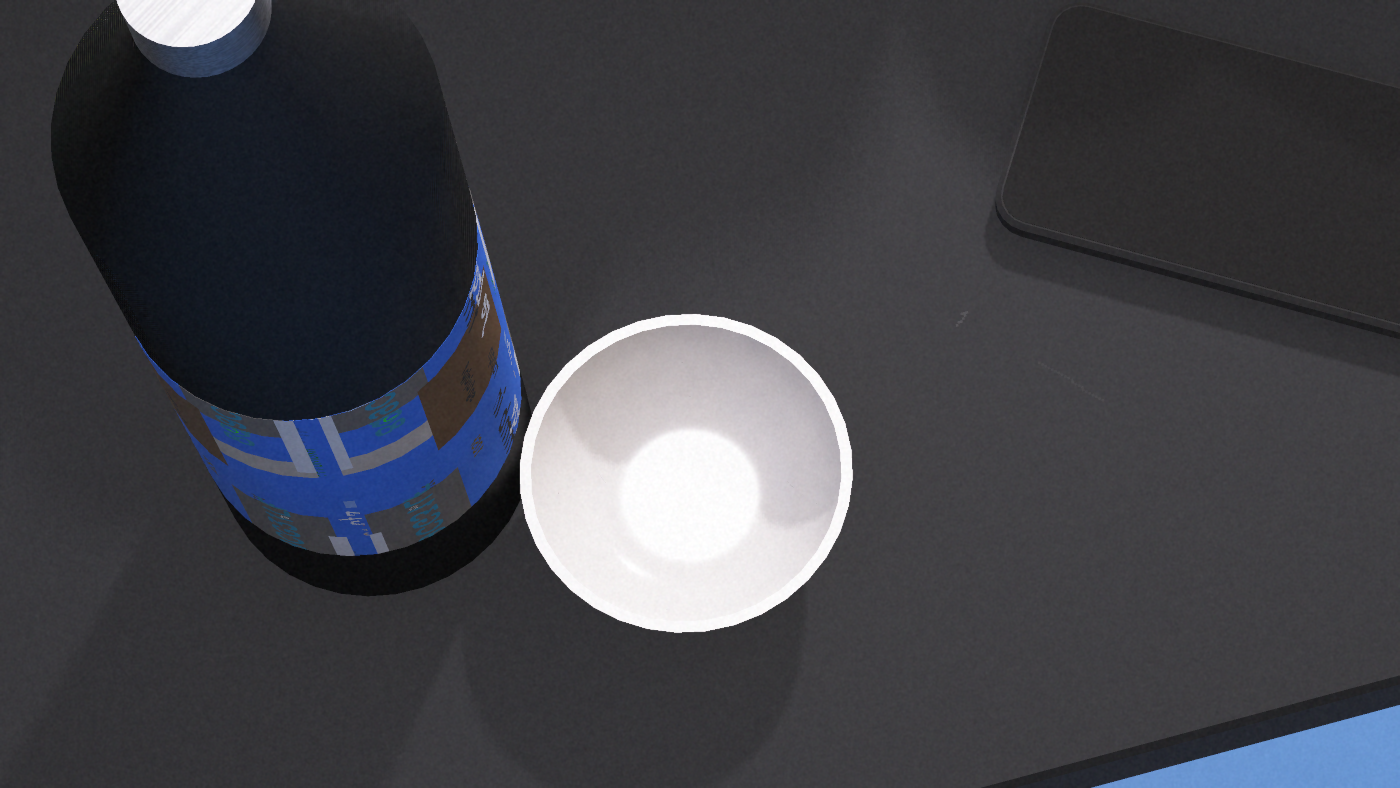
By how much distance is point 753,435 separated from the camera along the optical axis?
1.110m

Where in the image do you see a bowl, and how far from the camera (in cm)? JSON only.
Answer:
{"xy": [686, 473], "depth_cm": 110.8}

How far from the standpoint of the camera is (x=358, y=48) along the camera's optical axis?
2.865ft

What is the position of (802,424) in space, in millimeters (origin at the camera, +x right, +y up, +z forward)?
(28, -8, 1101)

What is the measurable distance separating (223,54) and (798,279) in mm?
328

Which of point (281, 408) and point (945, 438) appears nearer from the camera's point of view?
point (281, 408)

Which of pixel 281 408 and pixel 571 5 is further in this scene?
pixel 571 5

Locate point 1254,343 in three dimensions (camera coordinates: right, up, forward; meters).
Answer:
(0.153, 0.014, 1.116)

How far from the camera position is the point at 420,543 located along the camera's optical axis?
107.0cm

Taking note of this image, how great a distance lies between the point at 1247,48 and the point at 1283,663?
177 mm

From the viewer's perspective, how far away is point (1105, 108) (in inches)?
44.55

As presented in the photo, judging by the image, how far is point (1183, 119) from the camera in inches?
44.47

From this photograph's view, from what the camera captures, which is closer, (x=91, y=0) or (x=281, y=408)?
(x=281, y=408)

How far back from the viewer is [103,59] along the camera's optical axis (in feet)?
2.849

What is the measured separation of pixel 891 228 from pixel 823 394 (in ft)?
0.217

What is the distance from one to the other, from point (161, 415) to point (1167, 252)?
0.283m

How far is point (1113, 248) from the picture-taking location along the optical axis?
1.119m

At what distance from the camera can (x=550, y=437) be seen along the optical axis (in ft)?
3.598
